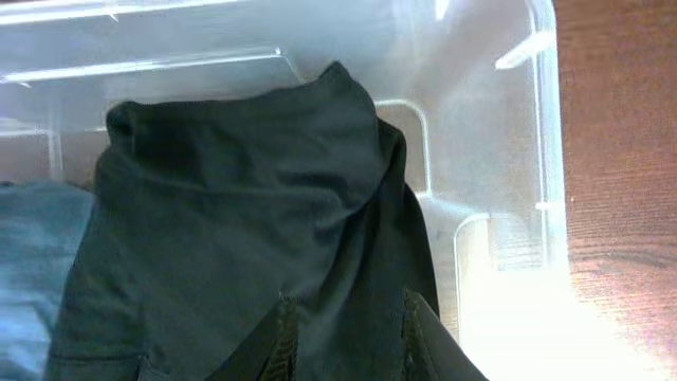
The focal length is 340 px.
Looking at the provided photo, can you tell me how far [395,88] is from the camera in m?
0.23

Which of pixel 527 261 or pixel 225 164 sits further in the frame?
pixel 527 261

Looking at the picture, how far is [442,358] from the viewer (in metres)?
0.06

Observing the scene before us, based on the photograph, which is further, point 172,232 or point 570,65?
point 570,65

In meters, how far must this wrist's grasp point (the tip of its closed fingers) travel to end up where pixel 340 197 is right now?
0.11

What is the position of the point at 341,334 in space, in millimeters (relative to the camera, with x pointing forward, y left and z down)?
(205, -3, 87)

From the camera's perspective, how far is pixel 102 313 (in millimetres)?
204

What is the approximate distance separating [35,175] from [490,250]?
354 mm

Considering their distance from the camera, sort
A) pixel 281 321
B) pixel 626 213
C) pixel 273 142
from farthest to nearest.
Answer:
1. pixel 626 213
2. pixel 273 142
3. pixel 281 321

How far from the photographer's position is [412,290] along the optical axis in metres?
0.20

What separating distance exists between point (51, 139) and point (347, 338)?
0.884 feet

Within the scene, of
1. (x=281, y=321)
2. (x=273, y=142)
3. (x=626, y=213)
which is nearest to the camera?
(x=281, y=321)

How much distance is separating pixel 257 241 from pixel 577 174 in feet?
0.75

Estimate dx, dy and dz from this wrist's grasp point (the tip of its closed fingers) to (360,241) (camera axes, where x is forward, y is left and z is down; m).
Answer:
(0.113, -0.015, -0.003)

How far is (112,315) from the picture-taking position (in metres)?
0.20

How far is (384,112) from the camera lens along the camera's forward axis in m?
0.25

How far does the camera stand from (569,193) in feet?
0.81

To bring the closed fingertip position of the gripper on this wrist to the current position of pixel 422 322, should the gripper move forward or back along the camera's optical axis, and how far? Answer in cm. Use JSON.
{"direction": "back", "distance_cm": 2.1}

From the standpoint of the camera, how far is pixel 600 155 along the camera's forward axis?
245 mm

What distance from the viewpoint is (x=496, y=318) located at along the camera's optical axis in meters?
0.25

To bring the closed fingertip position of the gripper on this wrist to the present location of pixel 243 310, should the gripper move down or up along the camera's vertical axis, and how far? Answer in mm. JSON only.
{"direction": "down", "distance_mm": 37}

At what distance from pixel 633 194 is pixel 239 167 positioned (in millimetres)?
273

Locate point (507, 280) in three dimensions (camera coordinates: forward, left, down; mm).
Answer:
(249, -125, 67)

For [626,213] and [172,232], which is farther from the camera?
[626,213]

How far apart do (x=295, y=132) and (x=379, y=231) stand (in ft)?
0.25

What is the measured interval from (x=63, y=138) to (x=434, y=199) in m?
0.29

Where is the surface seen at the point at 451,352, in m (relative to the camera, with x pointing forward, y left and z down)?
(0.064, -0.022, 0.031)
